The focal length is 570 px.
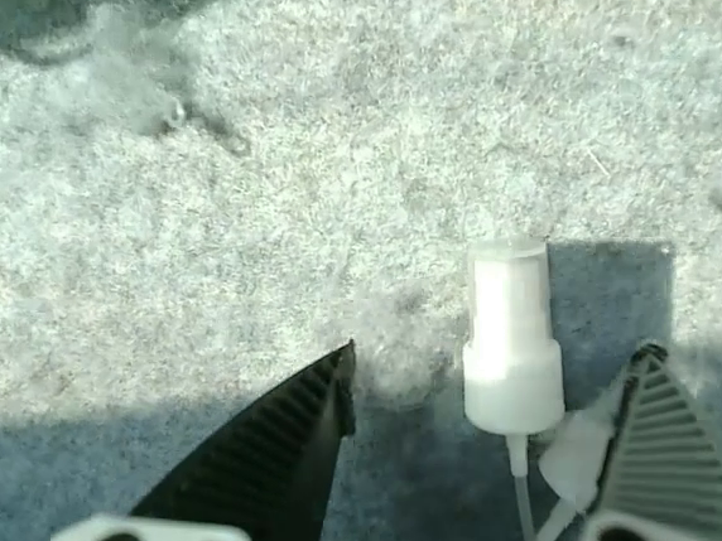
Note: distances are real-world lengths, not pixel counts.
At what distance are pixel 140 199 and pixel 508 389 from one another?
10.0 centimetres

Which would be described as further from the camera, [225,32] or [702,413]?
[225,32]

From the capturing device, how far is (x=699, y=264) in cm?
13.1

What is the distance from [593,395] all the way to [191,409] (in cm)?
10.6

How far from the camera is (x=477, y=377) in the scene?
12.8 centimetres

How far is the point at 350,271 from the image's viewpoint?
0.142 metres

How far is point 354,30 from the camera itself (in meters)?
0.129

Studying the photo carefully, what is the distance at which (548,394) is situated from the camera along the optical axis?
12.7 centimetres

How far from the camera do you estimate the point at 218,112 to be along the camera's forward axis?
0.137 metres

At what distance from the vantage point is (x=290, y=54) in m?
0.132

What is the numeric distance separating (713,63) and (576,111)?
0.098 feet

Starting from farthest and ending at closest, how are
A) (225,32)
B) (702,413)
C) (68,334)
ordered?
(68,334)
(225,32)
(702,413)

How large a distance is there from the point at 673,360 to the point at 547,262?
0.040 m

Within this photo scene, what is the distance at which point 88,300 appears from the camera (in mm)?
153

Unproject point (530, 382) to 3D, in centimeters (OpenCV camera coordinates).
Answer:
(3.8, 2.5, 12.5)

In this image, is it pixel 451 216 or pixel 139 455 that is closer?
pixel 451 216

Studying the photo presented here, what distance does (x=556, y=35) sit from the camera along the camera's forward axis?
125 millimetres

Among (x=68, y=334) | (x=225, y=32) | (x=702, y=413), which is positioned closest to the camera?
(x=702, y=413)

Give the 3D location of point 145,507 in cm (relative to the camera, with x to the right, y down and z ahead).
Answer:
(-3.1, 3.5, 8.4)

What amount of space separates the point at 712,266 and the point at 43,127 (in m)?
0.164

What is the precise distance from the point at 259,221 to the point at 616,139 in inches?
3.37

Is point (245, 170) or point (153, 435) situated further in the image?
point (153, 435)

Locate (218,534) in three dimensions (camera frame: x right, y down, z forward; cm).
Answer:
(-1.9, 3.5, 7.6)
